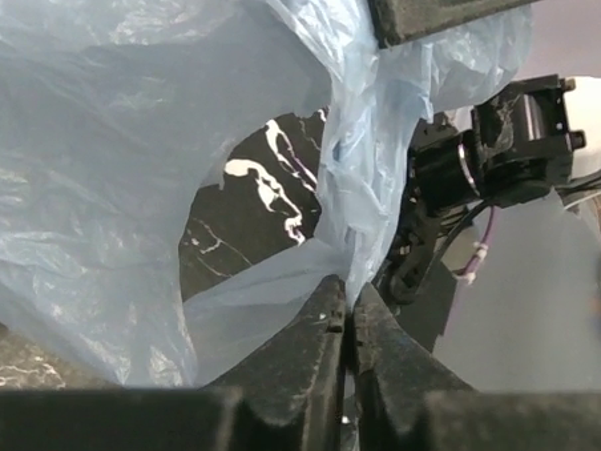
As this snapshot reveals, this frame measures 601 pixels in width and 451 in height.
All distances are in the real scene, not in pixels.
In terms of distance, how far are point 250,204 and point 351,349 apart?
277mm

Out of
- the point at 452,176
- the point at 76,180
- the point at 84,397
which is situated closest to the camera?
the point at 84,397

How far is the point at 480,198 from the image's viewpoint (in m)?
0.468

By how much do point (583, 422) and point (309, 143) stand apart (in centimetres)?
41.6

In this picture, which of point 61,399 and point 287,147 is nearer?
point 61,399

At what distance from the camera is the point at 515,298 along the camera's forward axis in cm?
60.3

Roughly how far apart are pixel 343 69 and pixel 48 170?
9.3 centimetres

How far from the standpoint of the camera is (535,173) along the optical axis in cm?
42.0

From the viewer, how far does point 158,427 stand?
0.109 ft

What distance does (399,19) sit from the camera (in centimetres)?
9.9

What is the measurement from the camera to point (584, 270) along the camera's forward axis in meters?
0.767

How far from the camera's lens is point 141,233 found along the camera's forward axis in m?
0.164

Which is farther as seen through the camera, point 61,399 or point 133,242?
point 133,242

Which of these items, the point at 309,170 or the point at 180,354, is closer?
the point at 180,354

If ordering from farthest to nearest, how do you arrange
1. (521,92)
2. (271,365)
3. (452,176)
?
(452,176)
(521,92)
(271,365)

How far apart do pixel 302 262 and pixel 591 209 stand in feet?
2.710

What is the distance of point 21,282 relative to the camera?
6.47 inches

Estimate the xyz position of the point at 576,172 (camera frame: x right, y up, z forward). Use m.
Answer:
(0.211, 0.041, 0.419)

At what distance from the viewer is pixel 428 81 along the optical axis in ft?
0.410

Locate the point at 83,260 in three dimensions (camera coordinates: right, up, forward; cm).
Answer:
(-6.0, -1.0, 16.7)

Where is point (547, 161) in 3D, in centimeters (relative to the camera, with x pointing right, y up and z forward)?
(18.2, 4.7, 40.8)

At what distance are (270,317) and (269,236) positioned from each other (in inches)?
9.36

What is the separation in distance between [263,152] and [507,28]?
28.5 centimetres
